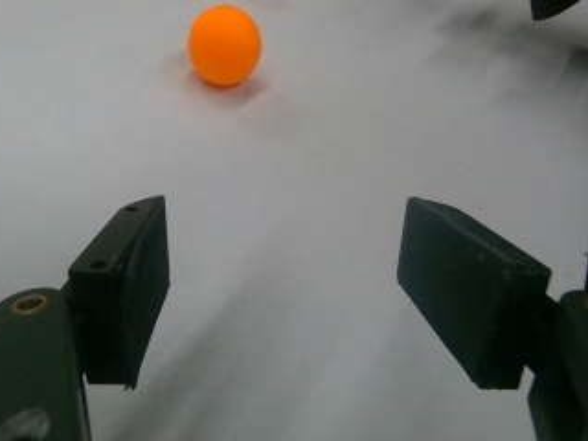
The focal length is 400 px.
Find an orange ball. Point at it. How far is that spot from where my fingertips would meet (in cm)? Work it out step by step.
Where the fingertips would meet: pixel (279, 227), depth ≈ 11.2 cm
Orange ball: pixel (223, 39), depth ≈ 20.1 cm
Ahead = object depth - fingertip depth = 20.1 - 11.2 = 8.9 cm
Right of the fingertips ≈ -2.1 cm
Down from the fingertips ≈ -9.4 cm
Total distance = √(ahead² + right² + down²) = √(8.9² + (-2.1)² + (-9.4)²) = 13.1 cm
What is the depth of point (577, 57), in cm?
31.3
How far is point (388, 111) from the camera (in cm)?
23.7
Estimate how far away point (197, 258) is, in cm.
15.9
